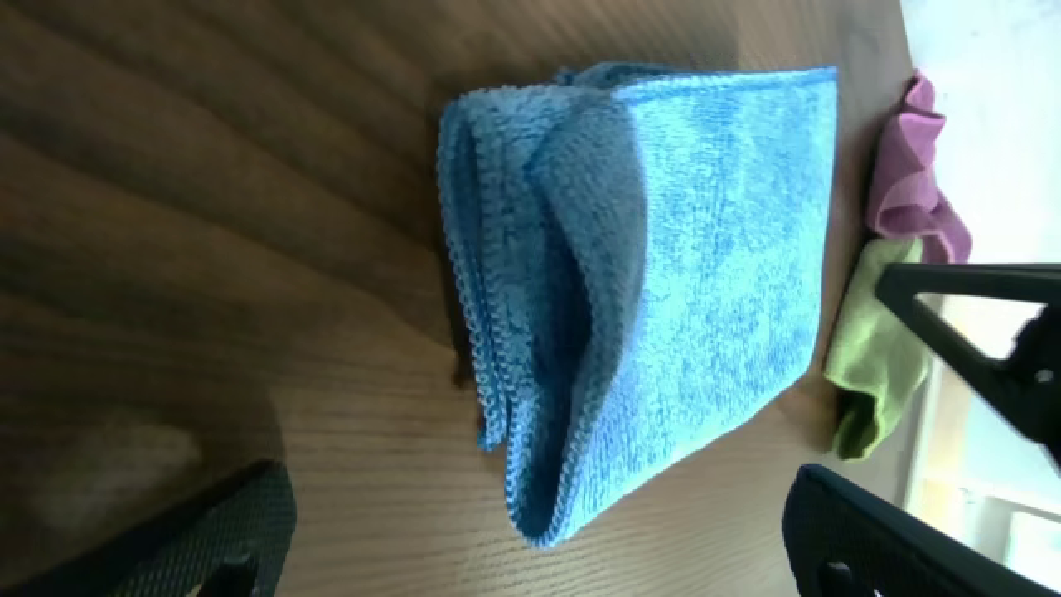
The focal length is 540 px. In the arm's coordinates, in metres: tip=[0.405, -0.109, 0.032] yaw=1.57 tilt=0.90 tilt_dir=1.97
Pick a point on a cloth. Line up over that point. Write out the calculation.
Cloth: pixel (663, 282)
Going straight down, the gripper lands at: (387, 426)
Gap right in the picture ≈ 0.061 m
Gap up in the picture ≈ 0.032 m
Picture right, in the arm's axes = (cos(yaw), sin(yaw)) = (cos(1.57), sin(1.57)) = (0.001, 1.000)
Picture up, in the arm's axes = (-sin(yaw), cos(yaw)) = (-1.000, 0.001)
Move = gap right × picture right + gap up × picture up = 0.061 × (0.001, 1.000) + 0.032 × (-1.000, 0.001) = (-0.032, 0.061) m
Target = tip + move = (0.405, -0.109) + (-0.032, 0.061) = (0.373, -0.048) m
Length of the move = √((-0.032)² + 0.061²) = 0.069 m
Lined up before the move (within 0.02 m)? 0.069 ≥ 0.02, so no
